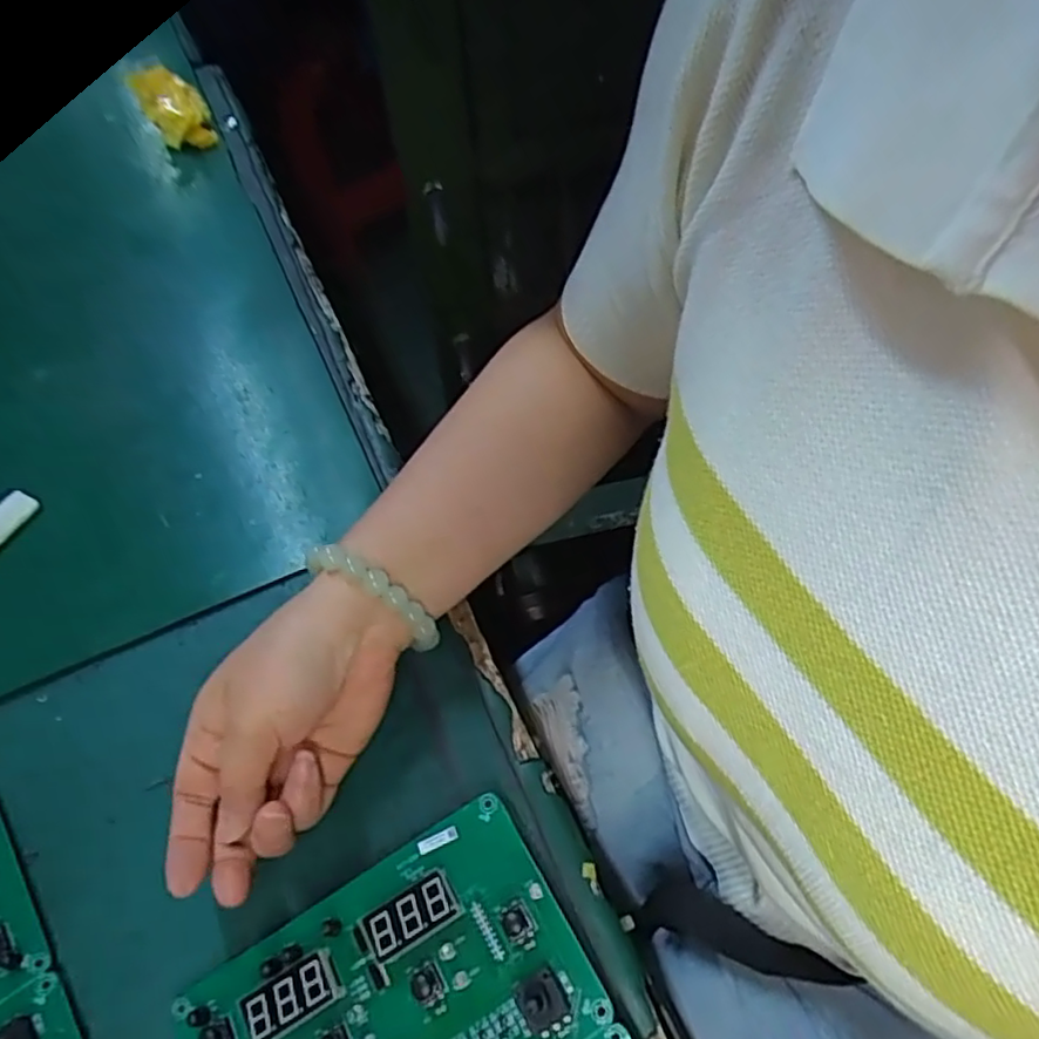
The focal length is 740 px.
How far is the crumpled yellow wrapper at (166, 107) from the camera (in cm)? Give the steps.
Opposite edges: (147, 67), (202, 150)
Actual span ≈ 8.7 cm
Span in pixels = √((202 - 147)² + (150 - 67)²) = 100 px
Distance from the camera = focal length · actual span / span in pixels = 740 · 8.7 / 100 = 64.4 cm
